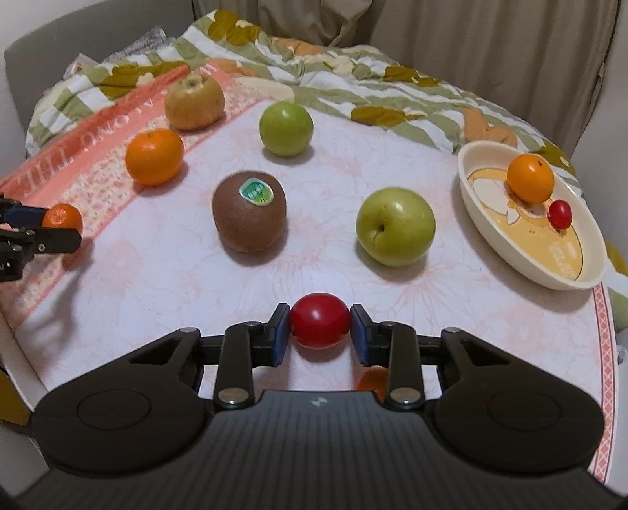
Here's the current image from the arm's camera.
the depth at the cream oval bowl located at (x=506, y=243)? A rough figure will do.
=> 0.19 m
the depth at the spot at pixel (x=467, y=226)? A rough figure will do.
=> 0.24 m
the depth at the red cherry tomato located at (x=320, y=320)? A rough figure will do.
=> 0.13 m
